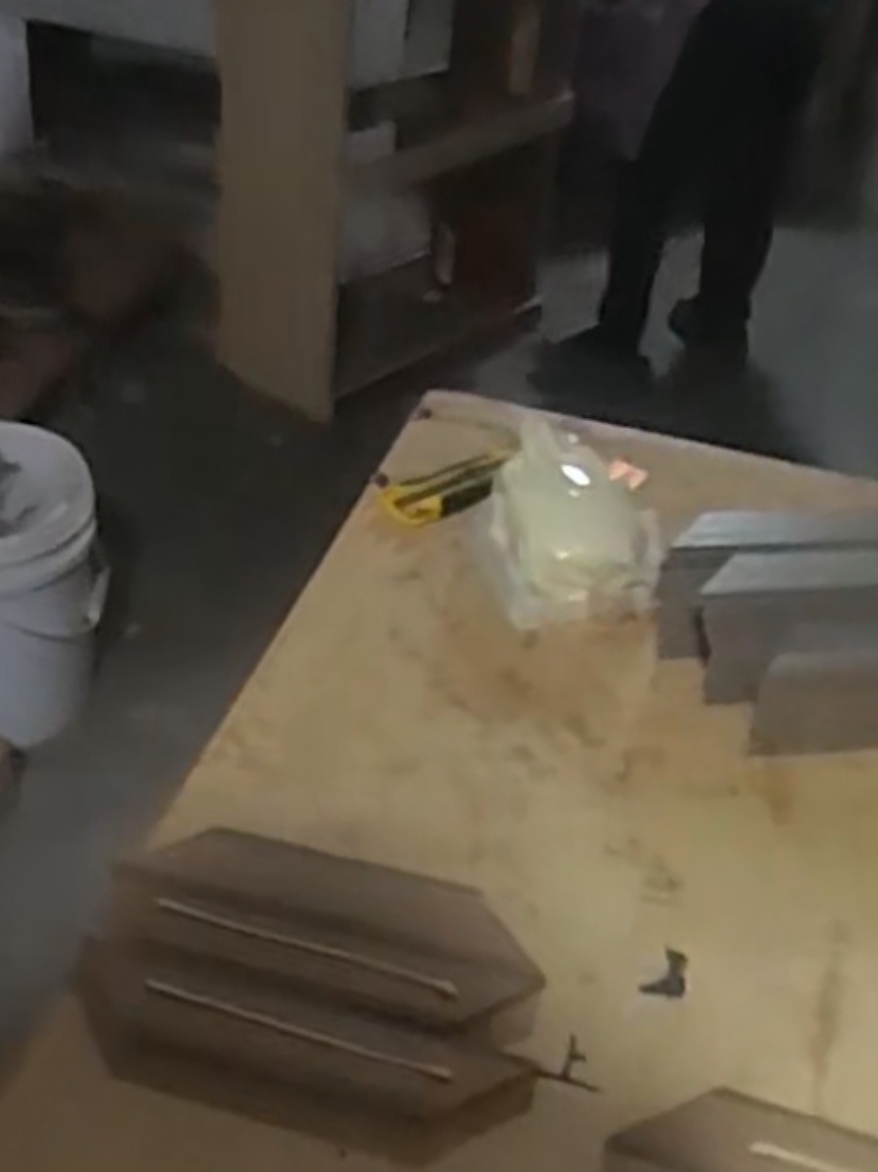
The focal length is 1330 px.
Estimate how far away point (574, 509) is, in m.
0.859
